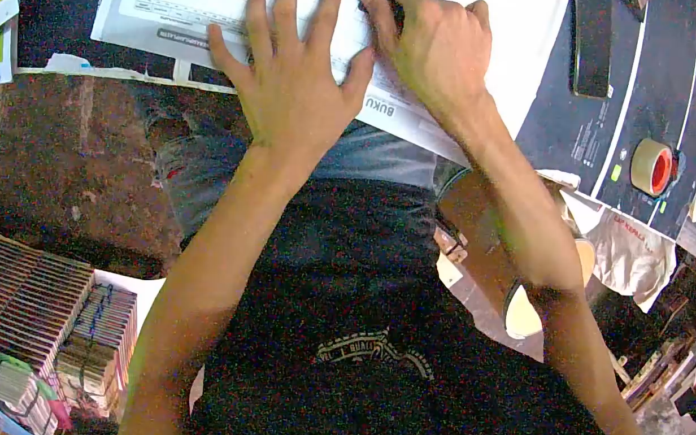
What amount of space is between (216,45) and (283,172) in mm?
125

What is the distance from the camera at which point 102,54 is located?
0.747 feet

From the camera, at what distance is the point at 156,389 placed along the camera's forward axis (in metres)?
0.291

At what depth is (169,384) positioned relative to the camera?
0.289 meters

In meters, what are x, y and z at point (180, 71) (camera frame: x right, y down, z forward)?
(-0.142, -0.128, 0.255)

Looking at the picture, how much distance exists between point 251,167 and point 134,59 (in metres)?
0.150

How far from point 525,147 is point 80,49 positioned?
48.7cm

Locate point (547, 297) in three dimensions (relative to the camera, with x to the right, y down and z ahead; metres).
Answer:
(0.212, 0.083, 0.315)

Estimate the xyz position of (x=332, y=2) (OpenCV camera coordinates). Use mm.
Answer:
(-8, -174, 242)

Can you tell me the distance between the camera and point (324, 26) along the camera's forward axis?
9.69 inches

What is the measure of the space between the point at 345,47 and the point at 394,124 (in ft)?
0.282

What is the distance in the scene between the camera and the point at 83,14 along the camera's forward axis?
203 mm

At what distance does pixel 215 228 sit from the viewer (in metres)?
0.276

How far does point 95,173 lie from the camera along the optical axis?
988mm

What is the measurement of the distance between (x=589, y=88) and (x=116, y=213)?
1374mm

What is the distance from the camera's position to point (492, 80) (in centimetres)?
32.3

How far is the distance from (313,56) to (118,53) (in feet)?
0.584

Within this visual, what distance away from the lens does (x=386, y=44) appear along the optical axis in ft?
0.839
